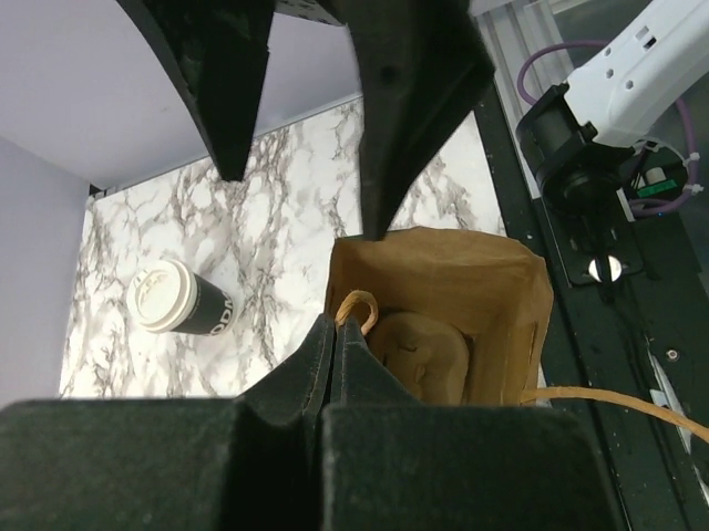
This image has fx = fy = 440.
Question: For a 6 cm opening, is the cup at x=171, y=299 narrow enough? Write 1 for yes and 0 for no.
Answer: 0

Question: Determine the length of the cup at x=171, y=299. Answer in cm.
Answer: about 12.6 cm

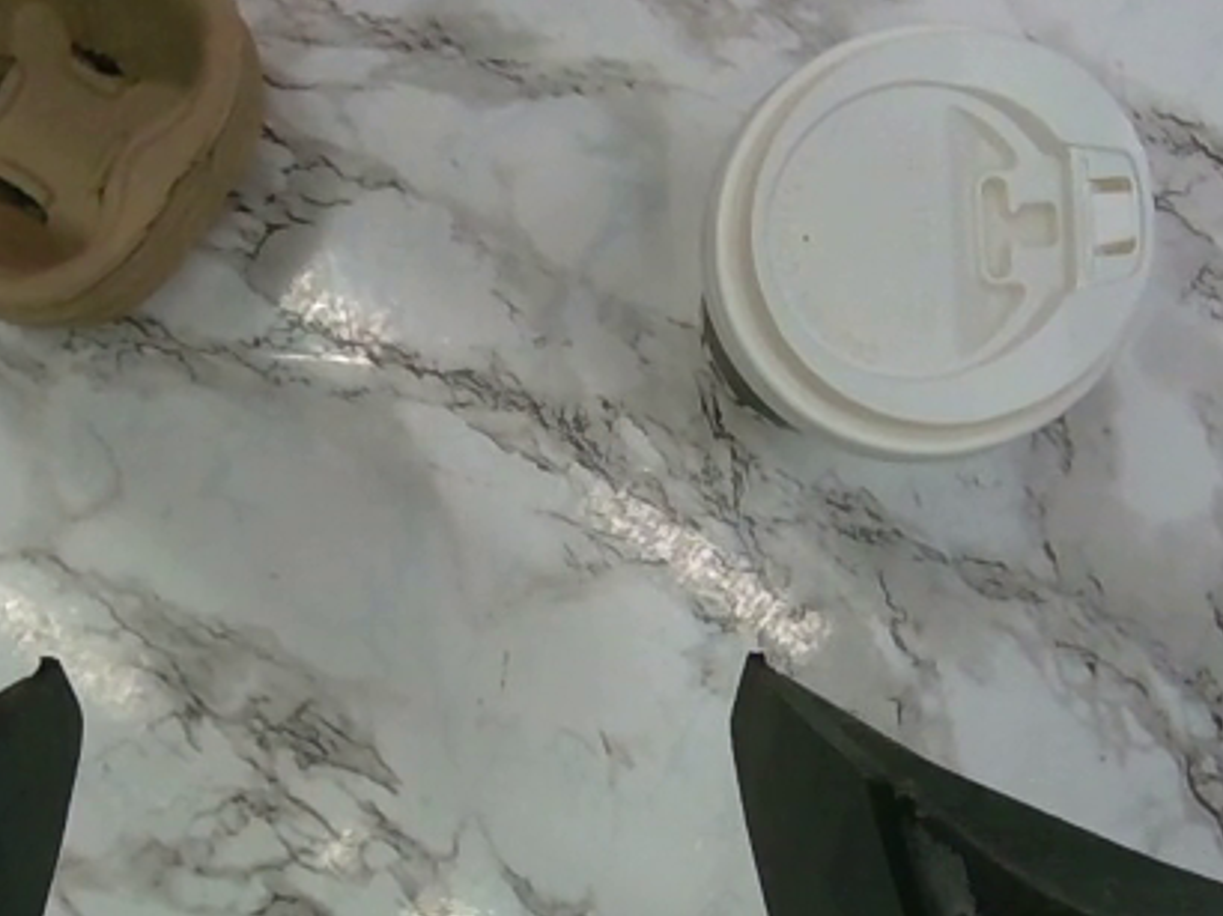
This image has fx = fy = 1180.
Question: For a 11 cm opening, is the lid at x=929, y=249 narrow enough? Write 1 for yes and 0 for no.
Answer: 1

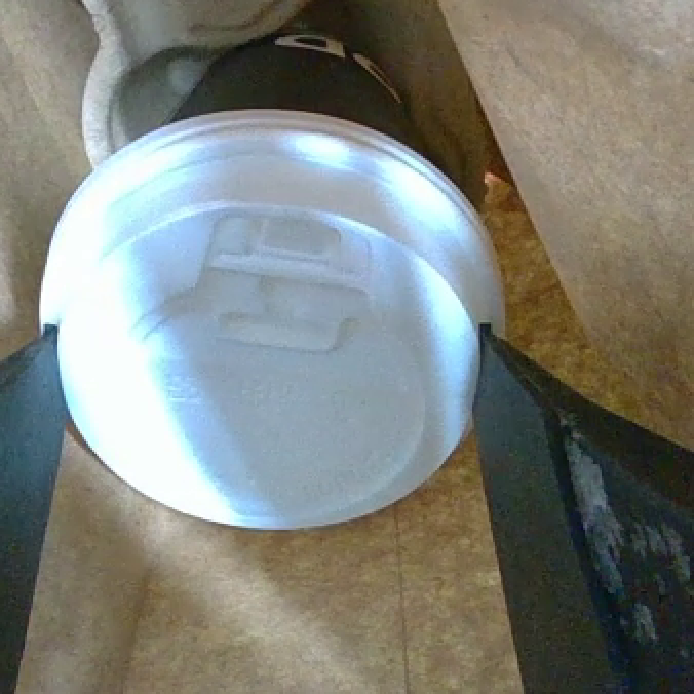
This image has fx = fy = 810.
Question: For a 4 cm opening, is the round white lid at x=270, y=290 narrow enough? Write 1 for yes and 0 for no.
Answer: 0

